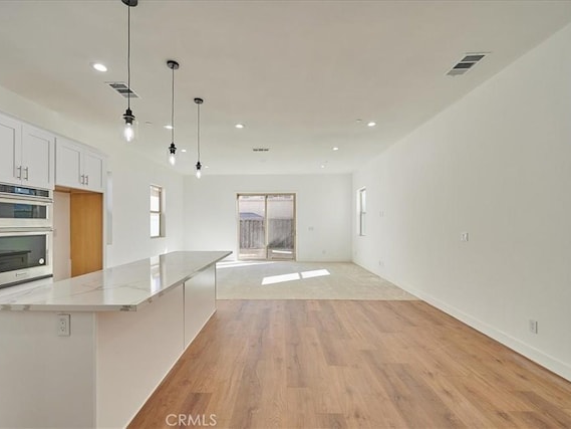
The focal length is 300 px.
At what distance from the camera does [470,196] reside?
365cm

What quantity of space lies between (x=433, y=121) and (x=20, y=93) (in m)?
5.32

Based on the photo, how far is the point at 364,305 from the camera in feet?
14.9

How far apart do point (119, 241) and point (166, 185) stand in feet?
9.23

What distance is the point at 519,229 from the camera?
2.93 m

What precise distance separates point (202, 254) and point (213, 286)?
23.4 inches

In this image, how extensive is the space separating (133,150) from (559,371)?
7.06 m

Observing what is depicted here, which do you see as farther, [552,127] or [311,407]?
[552,127]

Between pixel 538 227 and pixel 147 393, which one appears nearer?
pixel 147 393

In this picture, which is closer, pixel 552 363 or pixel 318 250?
pixel 552 363

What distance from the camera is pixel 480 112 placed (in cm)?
346

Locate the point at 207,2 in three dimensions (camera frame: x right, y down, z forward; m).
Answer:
(-0.53, -1.44, 2.04)

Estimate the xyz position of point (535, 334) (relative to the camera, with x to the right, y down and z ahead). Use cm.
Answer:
(219, 105, 276)

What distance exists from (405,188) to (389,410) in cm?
412

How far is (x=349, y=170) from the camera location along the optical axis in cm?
895

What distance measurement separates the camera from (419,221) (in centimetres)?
492

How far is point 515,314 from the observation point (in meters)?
2.98

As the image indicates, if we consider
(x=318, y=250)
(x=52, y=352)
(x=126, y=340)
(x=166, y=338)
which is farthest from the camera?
(x=318, y=250)

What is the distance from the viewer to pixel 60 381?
152 cm

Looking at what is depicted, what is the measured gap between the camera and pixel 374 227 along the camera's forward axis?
7.23 m

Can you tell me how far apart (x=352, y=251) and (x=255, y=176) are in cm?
380

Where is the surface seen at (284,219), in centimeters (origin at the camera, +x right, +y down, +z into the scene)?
(-5, 16, 972)

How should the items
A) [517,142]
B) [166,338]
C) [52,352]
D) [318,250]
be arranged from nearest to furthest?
[52,352]
[166,338]
[517,142]
[318,250]
